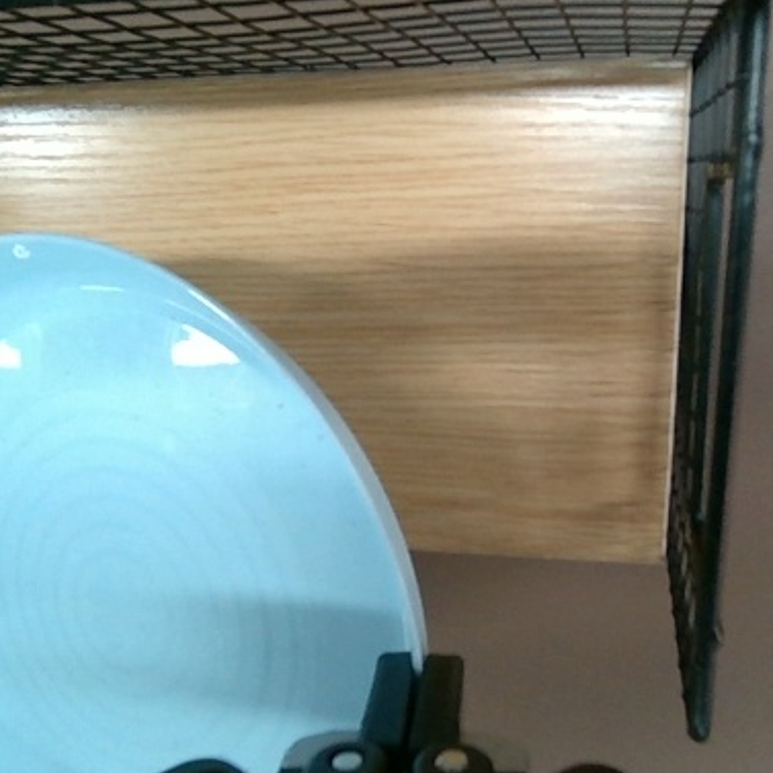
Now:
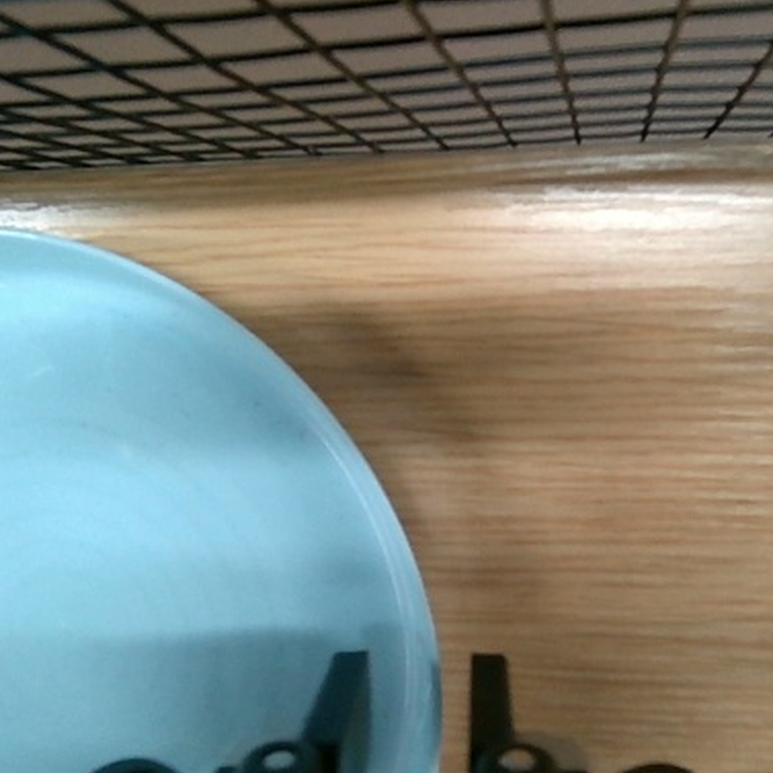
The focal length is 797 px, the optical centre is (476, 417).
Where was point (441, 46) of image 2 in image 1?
[368, 12]
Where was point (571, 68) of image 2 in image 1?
[449, 20]
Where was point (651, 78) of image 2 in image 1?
[504, 24]
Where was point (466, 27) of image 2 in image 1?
[376, 4]
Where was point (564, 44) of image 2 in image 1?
[436, 8]
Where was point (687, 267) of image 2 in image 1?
[563, 148]
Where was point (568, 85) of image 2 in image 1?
[455, 28]
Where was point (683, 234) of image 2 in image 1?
[560, 125]
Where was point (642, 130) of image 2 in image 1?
[527, 52]
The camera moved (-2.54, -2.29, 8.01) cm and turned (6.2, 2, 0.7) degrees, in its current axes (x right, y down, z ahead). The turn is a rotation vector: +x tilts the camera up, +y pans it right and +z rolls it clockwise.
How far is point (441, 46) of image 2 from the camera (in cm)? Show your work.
Same point in image 1: (368, 12)
Lens distortion: small
Corrected for the turn = (368, 12) rotated by (-6.2, -2, -0.7) degrees = (341, 115)
Parallax in x = 341 - 441 = -100 px
Pixels from centre = 341 - 476 = -135 px
Depth = (focal length × move right - pixels from centre × move ahead) / parallax = (797 × (-2.54) - (-135) × 8.01) / (-100) = (-2024.38 - (-1081.35)) / (-100) = -943.03 / (-100) = 9.4 cm
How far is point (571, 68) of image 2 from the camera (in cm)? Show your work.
Same point in image 1: (449, 20)
Lens distortion: small
Corrected for the turn = (449, 20) rotated by (-6.2, -2, -0.7) degrees = (419, 122)
Parallax in x = 419 - 571 = -152 px
Pixels from centre = 419 - 476 = -57 px
Depth = (focal length × move right - pixels from centre × move ahead) / parallax = (797 × (-2.54) - (-57) × 8.01) / (-152) = (-2024.38 - (-456.57)) / (-152) = -1567.81 / (-152) = 10.3 cm
